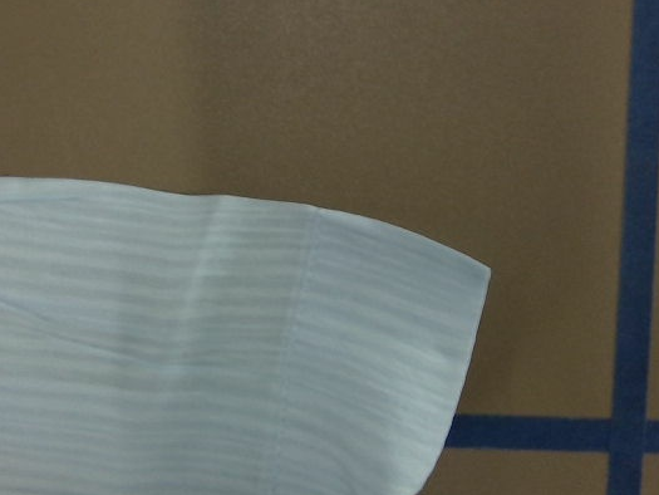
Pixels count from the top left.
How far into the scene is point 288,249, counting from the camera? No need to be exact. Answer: Its depth is about 17 centimetres.
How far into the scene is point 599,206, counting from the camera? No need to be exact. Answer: Its depth is about 17 centimetres.
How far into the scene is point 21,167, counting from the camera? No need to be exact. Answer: Its depth is about 17 centimetres.
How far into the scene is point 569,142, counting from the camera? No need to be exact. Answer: Its depth is about 17 centimetres.
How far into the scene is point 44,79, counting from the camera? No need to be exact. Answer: Its depth is about 17 centimetres.
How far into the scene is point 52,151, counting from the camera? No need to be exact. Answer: Its depth is about 17 centimetres.
